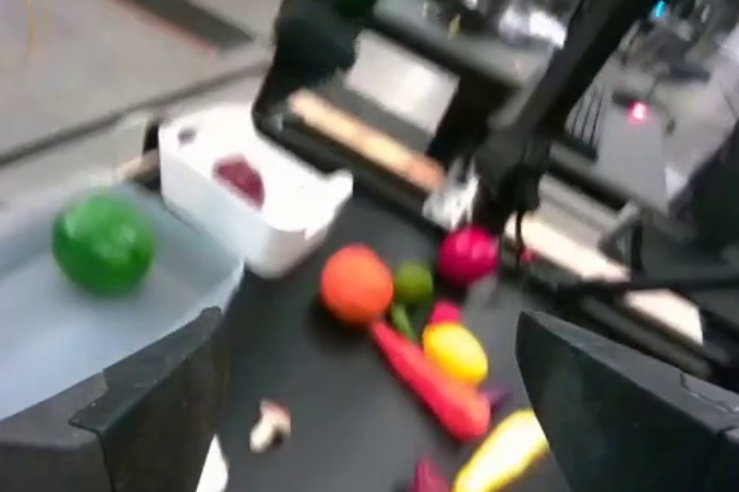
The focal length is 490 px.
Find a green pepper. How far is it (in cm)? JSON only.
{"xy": [103, 239], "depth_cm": 41.8}
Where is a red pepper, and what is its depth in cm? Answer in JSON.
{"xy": [456, 401], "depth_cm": 45.4}
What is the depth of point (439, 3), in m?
1.07
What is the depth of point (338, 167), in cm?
72.8
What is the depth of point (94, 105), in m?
2.17
